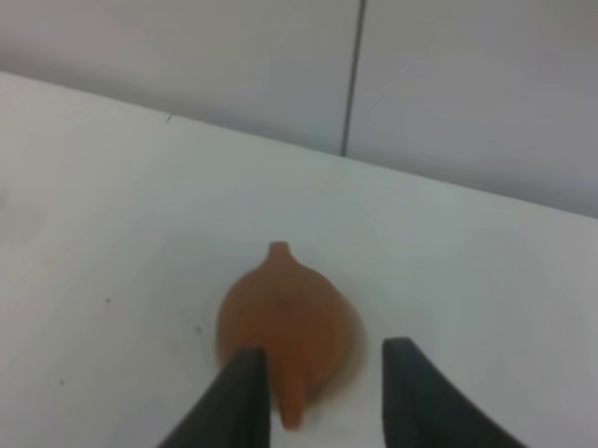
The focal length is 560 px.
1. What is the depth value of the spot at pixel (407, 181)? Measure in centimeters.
About 53.1 centimeters from the camera.
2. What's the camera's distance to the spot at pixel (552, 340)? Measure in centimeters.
The camera is 42.4 centimeters from the spot at pixel (552, 340).
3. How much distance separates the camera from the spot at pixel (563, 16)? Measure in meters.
0.389 meters.
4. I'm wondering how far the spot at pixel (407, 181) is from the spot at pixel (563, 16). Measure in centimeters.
Best guess: 19.2 centimeters.
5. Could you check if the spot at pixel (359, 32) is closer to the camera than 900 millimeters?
Yes.
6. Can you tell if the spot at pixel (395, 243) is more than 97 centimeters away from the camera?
No.
